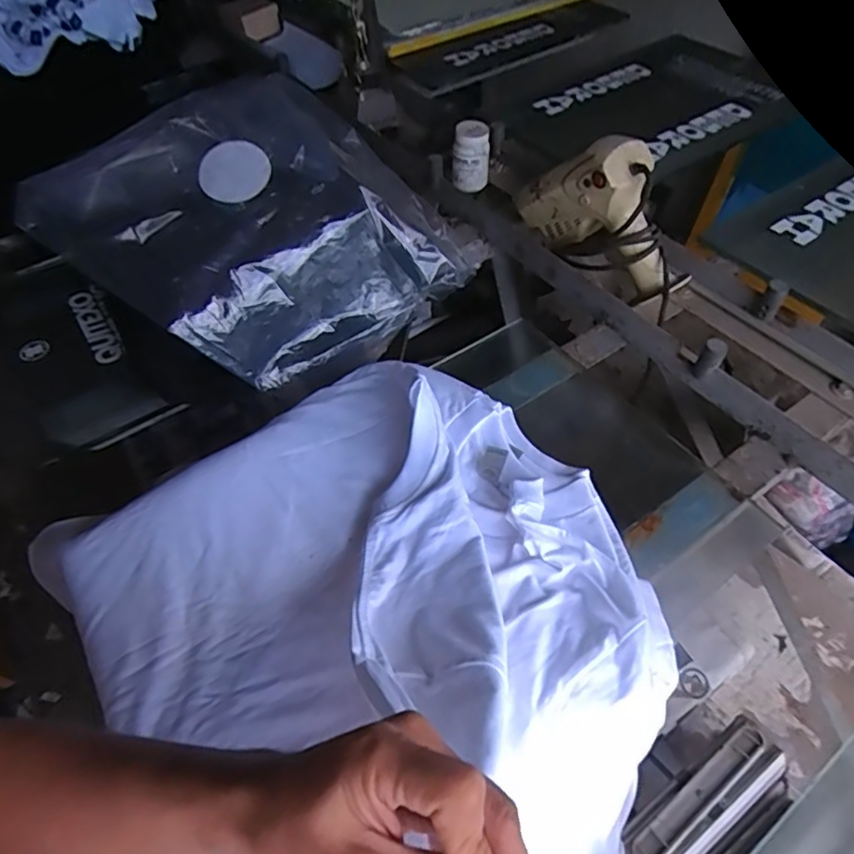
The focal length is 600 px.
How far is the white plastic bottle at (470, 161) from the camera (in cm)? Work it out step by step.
Edges: (470, 119), (470, 193)
Physical size ≈ 13.5 cm
Size in the image = 193 − 119 = 74 px
Distance = focal length × physical size / size in the image = 600 × 13.5 / 74 = 109.5 cm
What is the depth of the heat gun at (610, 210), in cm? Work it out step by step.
Edges: (570, 159), (658, 297)
Physical size ≈ 23.4 cm
Size in the image = √((658 − 570)² + (297 − 159)²) = 164 px
Distance = focal length × physical size / size in the image = 600 × 23.4 / 164 = 85.6 cm
